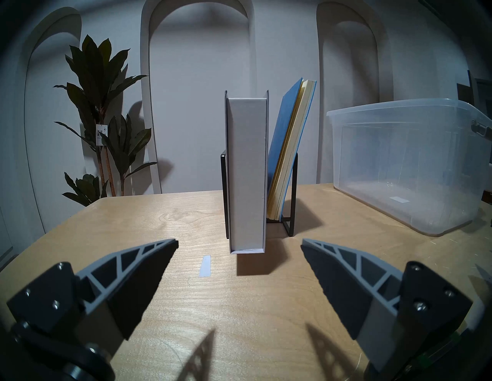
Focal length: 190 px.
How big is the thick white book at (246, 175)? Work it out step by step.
Physical size: about 16.4 cm
Edges: (246, 98), (246, 253)
Size in pixels = 253 - 98 = 155 px
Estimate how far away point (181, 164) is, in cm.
151.7
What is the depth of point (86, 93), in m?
0.86
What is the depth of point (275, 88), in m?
1.31
